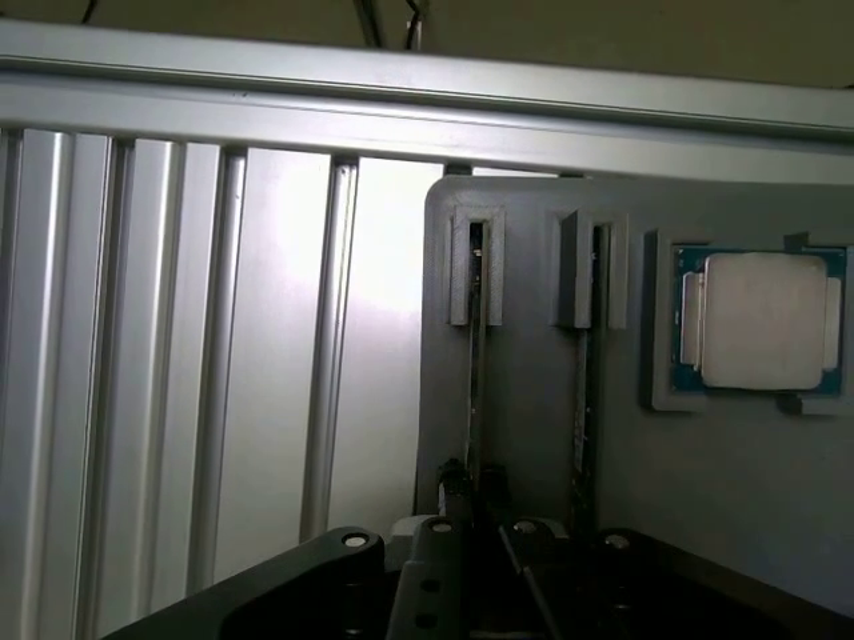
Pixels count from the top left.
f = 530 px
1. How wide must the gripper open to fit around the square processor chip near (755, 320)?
Roughly 5.1 centimeters
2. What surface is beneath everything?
A grooved, silver metal surface
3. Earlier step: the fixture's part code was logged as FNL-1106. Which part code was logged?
FNL-1106
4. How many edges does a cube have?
A cube has twelve edges.
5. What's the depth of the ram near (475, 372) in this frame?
Roughly 16.5 centimeters
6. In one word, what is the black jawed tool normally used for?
Gripping
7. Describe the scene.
A dark gripper reaches over a grey plastic fixture resting on a grooved silver metal surface. The fixture holds a square processor with a metal lid on the right and two thin upright boards in slots on the left. A metal rail runs across the back, with a dull tan area beyond it.
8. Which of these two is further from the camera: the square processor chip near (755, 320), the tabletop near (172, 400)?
The tabletop
